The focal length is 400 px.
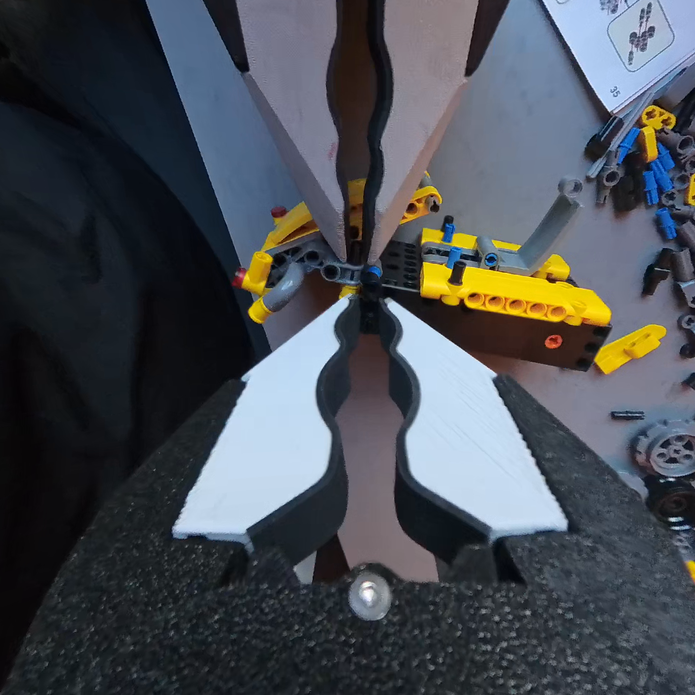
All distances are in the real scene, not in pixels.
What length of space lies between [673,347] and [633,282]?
4.6 cm

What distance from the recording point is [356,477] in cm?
27.8

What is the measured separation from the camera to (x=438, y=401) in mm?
89

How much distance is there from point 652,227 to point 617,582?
200 mm

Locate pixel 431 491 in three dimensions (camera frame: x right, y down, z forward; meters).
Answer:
(0.015, 0.025, 0.069)

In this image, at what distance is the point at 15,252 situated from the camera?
211 millimetres

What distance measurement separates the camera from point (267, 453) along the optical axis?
7.8cm

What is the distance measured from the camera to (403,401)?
107 mm

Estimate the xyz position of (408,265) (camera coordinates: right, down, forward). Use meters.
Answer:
(0.027, -0.034, 0.164)

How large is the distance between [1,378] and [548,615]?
0.231 meters

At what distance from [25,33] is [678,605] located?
450mm

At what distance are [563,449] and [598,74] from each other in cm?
18.3

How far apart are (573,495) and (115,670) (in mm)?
69

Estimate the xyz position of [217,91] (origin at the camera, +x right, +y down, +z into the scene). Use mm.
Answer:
(-63, -128, 202)

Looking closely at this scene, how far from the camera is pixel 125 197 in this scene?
27.7 centimetres

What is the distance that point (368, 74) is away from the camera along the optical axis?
18.7 centimetres

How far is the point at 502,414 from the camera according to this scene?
0.275ft

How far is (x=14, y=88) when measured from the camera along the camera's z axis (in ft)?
1.026
